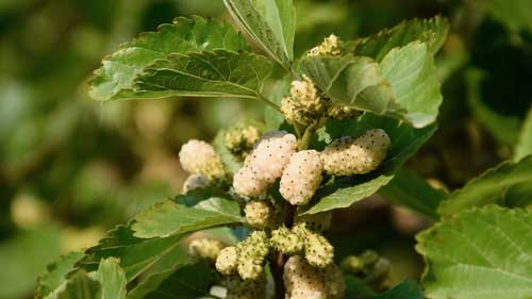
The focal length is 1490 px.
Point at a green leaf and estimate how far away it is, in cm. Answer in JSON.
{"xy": [160, 49], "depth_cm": 44.7}
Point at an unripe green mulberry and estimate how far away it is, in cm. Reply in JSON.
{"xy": [355, 153], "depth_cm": 43.0}
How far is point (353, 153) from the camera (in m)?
0.430
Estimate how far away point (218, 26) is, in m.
0.450
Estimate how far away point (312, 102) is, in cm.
43.0
